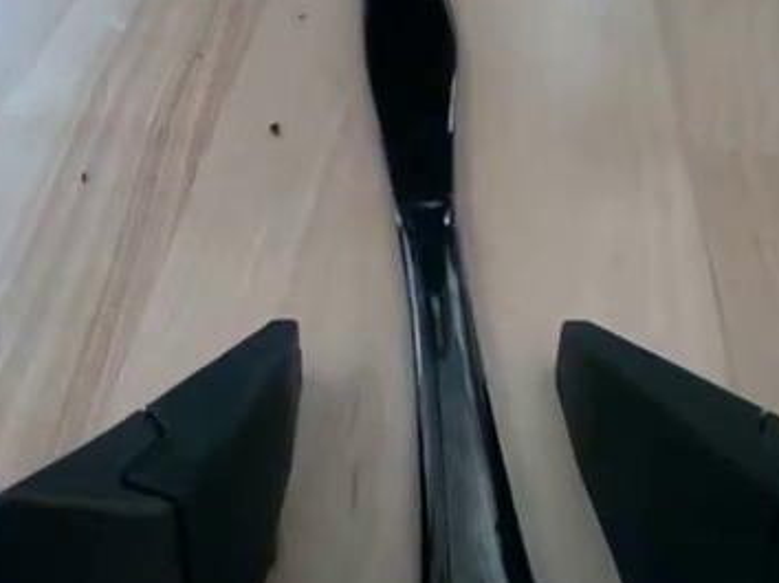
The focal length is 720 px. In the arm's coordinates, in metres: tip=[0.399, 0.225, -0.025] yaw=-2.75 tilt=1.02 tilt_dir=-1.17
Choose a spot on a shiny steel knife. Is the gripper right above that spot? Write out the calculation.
Shiny steel knife: pixel (417, 170)
Where the gripper would land: (438, 357)
Gap right in the picture ≈ -0.002 m
Gap up in the picture ≈ 0.039 m
Picture right, in the arm's axes = (cos(yaw), sin(yaw)) = (cos(-2.75), sin(-2.75)) = (-0.924, -0.382)
Picture up, in the arm's axes = (-sin(yaw), cos(yaw)) = (0.382, -0.924)
Move = gap right × picture right + gap up × picture up = -0.002 × (-0.924, -0.382) + 0.039 × (0.382, -0.924) = (0.017, -0.035) m
New position = tip + move = (0.399, 0.225) + (0.017, -0.035) = (0.416, 0.190) m
Distance to move = √(0.017² + (-0.035)²) = 0.039 m
Lined up (within 0.02 m)? 0.039 ≥ 0.02, so no
